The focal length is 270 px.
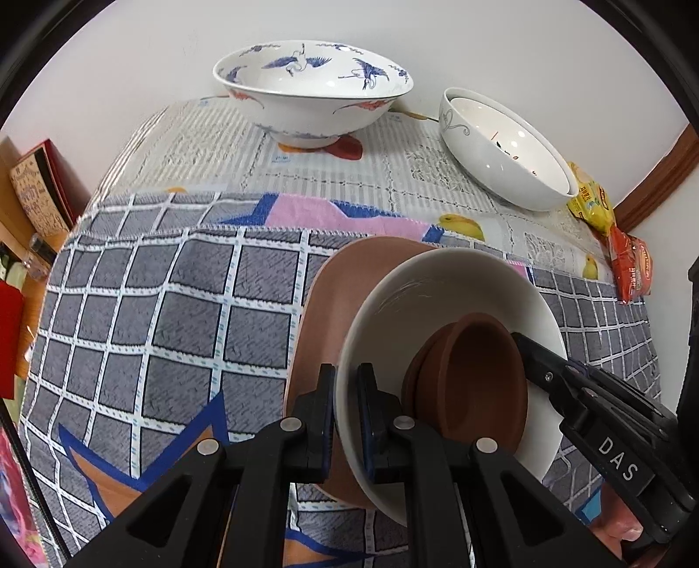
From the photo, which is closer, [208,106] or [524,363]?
[524,363]

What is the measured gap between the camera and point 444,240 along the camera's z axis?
0.193 metres

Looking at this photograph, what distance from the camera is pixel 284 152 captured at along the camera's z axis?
217 mm

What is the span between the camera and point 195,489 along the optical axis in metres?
0.047

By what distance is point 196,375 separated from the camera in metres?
0.125

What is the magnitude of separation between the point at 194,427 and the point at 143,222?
0.516 feet

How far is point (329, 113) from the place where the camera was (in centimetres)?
15.6

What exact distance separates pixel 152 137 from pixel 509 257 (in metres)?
0.396

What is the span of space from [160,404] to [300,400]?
8.4 centimetres

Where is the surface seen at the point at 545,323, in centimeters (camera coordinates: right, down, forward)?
(10.5, 1.0, 11.3)

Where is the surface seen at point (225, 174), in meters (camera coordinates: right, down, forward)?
(-0.102, -0.110, 0.193)

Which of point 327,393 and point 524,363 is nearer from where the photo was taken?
point 327,393

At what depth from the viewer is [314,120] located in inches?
6.39

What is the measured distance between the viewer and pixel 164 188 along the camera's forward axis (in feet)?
0.579

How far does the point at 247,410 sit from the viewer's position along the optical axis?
0.130m

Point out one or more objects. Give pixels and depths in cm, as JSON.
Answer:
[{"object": "pink plate", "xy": [332, 306], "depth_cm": 12.7}, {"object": "white bowl", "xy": [441, 297], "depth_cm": 12.5}, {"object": "tabletop", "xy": [144, 332], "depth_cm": 12.2}, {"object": "crane-painted bowl", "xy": [313, 88], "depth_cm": 23.1}]

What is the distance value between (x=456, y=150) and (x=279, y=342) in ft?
0.799

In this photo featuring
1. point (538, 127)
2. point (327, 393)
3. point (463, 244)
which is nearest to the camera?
point (327, 393)
